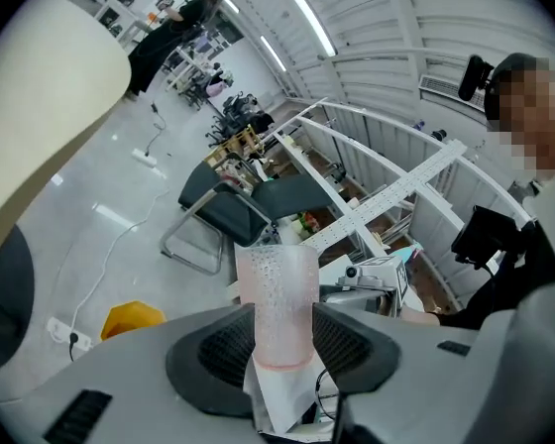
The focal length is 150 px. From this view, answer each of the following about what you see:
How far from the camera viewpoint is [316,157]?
2332mm

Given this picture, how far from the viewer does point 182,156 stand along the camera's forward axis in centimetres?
158.9

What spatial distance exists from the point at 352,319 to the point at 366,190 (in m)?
1.74

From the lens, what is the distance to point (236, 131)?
2481mm

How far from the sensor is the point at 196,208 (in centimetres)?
64.4

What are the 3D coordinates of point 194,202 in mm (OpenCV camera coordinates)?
(-392, -94, 664)

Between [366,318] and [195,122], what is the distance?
12.210 feet

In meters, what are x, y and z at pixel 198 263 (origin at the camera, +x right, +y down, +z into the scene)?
(-0.575, 0.294, 1.001)

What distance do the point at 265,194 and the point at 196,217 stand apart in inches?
26.90

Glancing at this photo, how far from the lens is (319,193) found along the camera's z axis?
0.92m

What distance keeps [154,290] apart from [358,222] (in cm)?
117.1

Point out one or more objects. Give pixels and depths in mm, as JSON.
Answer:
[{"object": "cup", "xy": [278, 301], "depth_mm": 101}]

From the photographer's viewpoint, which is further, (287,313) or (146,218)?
(146,218)

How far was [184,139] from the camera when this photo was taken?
184.5 cm

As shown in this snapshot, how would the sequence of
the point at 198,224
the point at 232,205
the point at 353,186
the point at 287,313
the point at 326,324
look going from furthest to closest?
the point at 353,186 > the point at 198,224 > the point at 232,205 > the point at 287,313 > the point at 326,324

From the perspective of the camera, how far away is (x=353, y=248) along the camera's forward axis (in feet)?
4.21

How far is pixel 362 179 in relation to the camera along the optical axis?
1.46 meters

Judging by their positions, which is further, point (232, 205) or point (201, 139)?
point (201, 139)
